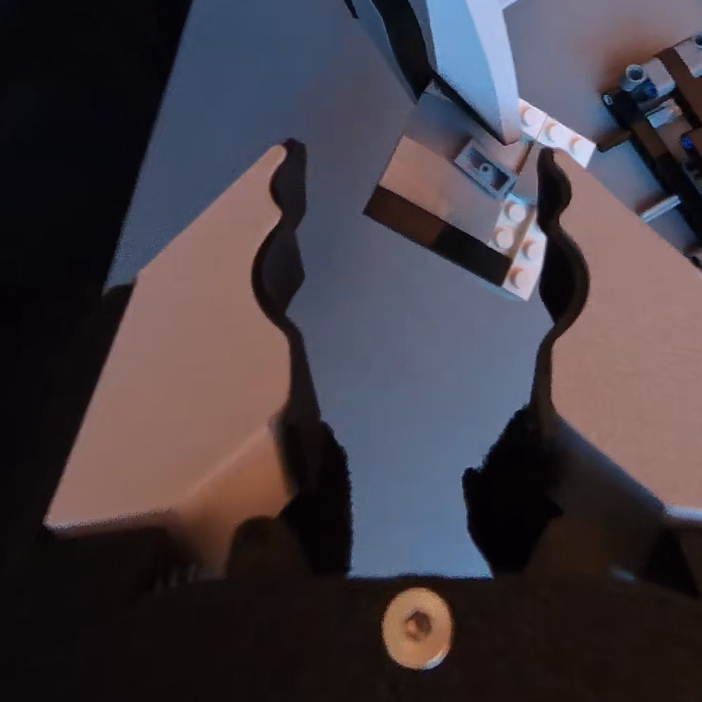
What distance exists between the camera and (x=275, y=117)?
0.765 feet

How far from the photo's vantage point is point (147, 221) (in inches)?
9.31

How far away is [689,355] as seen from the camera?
0.08 metres

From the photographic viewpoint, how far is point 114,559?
2.67 inches

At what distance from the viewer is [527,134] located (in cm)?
14.7

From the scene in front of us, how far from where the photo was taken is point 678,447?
0.223 ft

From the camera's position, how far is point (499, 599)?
5.6 cm
